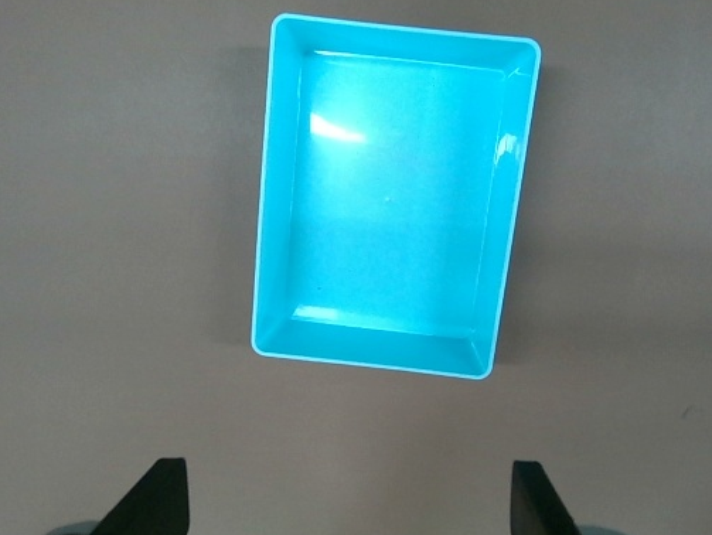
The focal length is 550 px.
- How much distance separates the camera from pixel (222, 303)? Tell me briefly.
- From where the picture was taken, pixel (222, 303) is about 25.8 inches away.
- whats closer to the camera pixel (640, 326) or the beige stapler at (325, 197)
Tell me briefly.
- This photo doesn't show any beige stapler.
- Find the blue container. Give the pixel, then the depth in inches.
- (263, 222), 21.1 inches
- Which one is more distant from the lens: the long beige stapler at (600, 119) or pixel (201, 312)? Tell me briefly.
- This photo doesn't show any long beige stapler.
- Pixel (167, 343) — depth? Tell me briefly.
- The distance between the lens and pixel (167, 343) is 26.3 inches.
